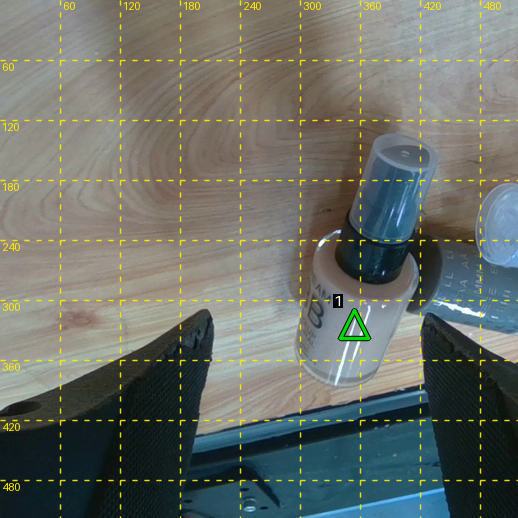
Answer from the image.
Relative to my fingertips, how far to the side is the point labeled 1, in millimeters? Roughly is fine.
12 millimeters to the right

